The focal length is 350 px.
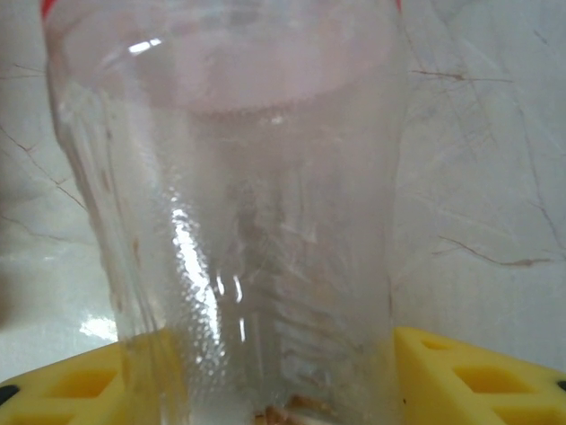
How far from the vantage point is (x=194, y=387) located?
0.269 feet

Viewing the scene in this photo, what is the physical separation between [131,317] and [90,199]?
0.04m

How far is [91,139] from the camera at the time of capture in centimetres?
10.0

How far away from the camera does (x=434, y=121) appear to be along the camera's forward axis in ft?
0.32

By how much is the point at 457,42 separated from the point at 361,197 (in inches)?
1.98

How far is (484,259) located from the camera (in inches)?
3.81

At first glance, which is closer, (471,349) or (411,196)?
(471,349)

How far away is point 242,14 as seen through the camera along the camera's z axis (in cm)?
9.8

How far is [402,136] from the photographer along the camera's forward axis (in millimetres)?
99

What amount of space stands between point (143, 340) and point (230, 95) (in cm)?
6.6

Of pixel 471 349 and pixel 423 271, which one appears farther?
pixel 423 271

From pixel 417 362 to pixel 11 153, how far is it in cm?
12.9

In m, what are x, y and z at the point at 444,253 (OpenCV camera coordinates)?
(0.045, 0.011, 0.098)

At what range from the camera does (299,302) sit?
8.8 cm

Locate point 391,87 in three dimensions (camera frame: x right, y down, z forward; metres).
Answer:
(0.030, -0.035, 0.099)

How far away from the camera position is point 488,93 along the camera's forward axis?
0.10 meters

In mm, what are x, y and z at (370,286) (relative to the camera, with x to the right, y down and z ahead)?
(24, 20, 96)

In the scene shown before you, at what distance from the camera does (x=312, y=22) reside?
10.0 centimetres

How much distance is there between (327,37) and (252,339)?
0.08 metres

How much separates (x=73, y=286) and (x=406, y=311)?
10.0 centimetres

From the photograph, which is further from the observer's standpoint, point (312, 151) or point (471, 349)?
point (312, 151)
